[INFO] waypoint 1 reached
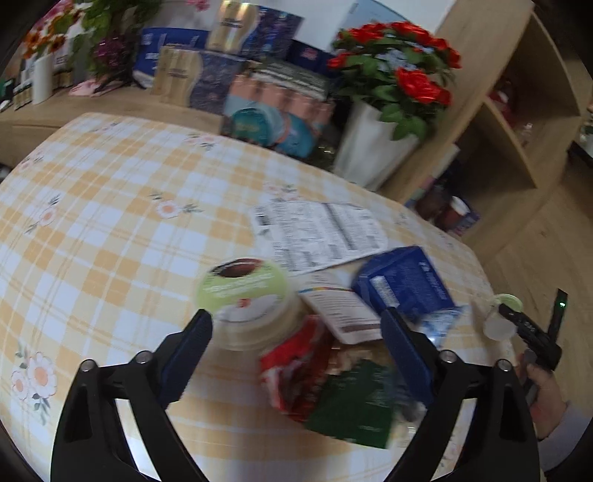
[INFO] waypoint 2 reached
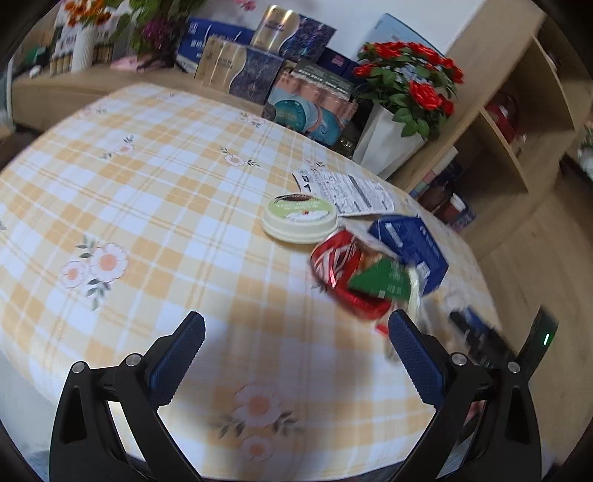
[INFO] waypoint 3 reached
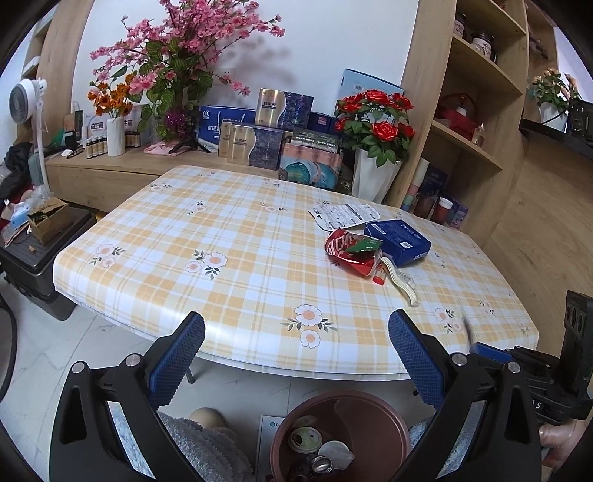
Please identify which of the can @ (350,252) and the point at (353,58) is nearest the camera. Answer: can @ (350,252)
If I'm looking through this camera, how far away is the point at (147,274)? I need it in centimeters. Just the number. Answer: 29.4
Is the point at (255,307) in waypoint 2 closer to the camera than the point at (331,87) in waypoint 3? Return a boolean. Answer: true
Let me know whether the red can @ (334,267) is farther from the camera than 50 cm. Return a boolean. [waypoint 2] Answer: false
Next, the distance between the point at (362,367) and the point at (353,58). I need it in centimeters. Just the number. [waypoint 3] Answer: 113.1
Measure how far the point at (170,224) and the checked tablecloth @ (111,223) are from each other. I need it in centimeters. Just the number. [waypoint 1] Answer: 7.1
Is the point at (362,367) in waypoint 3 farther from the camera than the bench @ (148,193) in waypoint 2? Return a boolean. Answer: true
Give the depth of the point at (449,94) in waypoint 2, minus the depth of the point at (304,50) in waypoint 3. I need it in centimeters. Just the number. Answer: -33.7
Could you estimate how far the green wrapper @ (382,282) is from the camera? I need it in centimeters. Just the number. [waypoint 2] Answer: 19.3
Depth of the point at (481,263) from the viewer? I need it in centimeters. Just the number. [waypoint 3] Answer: 60.0
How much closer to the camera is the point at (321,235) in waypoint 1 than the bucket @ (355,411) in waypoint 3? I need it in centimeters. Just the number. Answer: 10.5
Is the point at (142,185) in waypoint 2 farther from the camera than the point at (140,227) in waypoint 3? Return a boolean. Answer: false
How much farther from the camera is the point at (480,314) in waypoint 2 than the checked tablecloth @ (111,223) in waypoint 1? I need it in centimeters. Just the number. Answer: 23.7
